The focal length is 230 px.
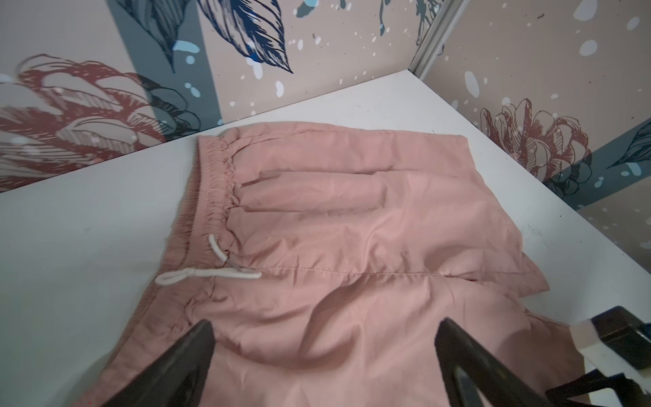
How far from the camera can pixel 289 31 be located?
35.9cm

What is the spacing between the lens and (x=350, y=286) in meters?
0.283

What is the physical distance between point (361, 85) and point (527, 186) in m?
0.411

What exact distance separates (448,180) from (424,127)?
0.448 feet

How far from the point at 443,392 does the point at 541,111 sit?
1.888 ft

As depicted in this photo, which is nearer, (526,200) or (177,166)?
(177,166)

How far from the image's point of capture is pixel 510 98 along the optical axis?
1.757 feet

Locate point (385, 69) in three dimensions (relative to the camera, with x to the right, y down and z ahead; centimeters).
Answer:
(15.8, -31.2, 59.2)

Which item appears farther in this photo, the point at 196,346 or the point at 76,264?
the point at 76,264

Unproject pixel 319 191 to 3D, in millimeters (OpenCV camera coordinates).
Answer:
(-6, -10, 348)

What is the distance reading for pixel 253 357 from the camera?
0.226 m

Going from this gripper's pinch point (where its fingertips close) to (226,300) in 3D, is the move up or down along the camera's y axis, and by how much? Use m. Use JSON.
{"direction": "down", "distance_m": 0.052}

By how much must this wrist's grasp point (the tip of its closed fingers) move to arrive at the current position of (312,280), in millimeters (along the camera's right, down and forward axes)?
(-13, 42, 184)

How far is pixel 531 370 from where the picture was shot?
28.6cm

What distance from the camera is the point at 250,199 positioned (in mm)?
313

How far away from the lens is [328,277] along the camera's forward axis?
0.930 feet

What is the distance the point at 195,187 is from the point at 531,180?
2.159ft

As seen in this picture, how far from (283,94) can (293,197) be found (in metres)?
0.210

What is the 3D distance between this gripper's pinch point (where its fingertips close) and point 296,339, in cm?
17.5

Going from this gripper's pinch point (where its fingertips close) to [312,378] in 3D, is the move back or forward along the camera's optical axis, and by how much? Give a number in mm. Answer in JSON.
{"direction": "forward", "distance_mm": 134}

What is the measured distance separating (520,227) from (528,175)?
16.5 centimetres

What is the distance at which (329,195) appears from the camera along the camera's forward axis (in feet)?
1.147

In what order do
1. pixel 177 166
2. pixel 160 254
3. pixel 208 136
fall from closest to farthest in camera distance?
1. pixel 160 254
2. pixel 177 166
3. pixel 208 136

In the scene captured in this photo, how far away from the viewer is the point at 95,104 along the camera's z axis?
0.865 feet

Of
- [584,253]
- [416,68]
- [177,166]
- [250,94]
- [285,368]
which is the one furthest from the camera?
[416,68]

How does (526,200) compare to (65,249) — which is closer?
(65,249)

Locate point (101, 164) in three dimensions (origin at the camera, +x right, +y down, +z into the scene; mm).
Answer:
(-281, -40, 288)
